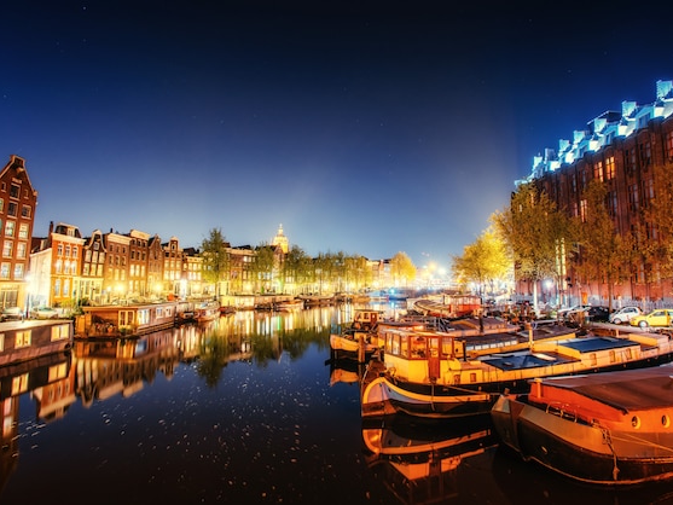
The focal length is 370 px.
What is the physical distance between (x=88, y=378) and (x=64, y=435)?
461 inches

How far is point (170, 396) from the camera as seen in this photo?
79.6ft

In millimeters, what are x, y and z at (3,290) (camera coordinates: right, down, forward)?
(-46493, 5355, 54052)

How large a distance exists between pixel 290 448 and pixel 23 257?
6123 centimetres

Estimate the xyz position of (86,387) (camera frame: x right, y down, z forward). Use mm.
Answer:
(-17203, 9317, 26436)

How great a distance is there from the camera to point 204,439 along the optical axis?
17439 mm

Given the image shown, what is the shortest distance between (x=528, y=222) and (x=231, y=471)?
48.3 metres

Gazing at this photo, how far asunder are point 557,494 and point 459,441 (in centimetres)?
496

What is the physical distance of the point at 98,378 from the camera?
28.5 m

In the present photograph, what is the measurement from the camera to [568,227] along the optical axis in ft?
164

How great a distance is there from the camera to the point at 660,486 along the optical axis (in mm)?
11584

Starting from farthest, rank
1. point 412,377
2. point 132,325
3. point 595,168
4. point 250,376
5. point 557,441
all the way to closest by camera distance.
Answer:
point 595,168 > point 132,325 > point 250,376 > point 412,377 > point 557,441

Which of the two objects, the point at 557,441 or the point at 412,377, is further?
the point at 412,377

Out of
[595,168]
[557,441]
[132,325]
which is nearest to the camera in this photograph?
[557,441]

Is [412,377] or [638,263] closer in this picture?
[412,377]

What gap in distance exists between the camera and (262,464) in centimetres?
1480

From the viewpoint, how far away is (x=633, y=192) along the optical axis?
5394 centimetres

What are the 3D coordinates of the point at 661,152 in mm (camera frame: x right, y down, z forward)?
(44063, -13466, 48555)

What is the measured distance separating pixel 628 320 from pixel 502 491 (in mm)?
33487

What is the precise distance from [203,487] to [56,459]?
733cm

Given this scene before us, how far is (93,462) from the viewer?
15383 millimetres

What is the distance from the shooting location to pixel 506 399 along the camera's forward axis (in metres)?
14.2

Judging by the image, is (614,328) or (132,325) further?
(132,325)
